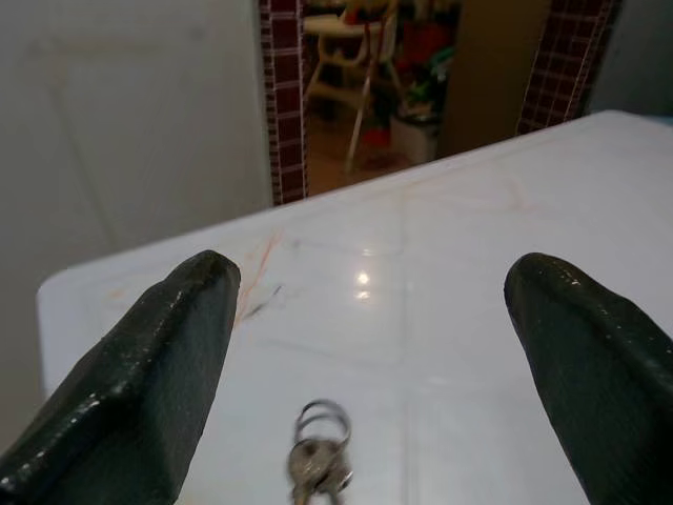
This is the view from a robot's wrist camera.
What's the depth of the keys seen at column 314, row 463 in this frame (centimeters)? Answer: 20.0 cm.
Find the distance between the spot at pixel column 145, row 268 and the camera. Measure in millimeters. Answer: 326 mm.
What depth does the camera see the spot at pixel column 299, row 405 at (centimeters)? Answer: 23.0 cm.
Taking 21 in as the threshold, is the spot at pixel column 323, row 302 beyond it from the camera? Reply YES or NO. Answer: NO.
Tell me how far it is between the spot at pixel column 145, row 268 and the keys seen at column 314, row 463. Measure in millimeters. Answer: 203 mm.
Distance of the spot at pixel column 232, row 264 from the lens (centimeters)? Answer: 10.2 cm.
